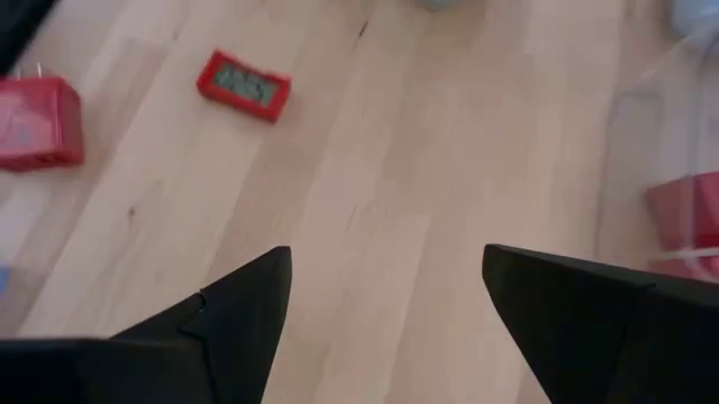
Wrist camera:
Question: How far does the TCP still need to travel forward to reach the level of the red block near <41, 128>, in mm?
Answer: 137 mm

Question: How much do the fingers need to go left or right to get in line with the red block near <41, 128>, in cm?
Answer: Left: 21.4 cm

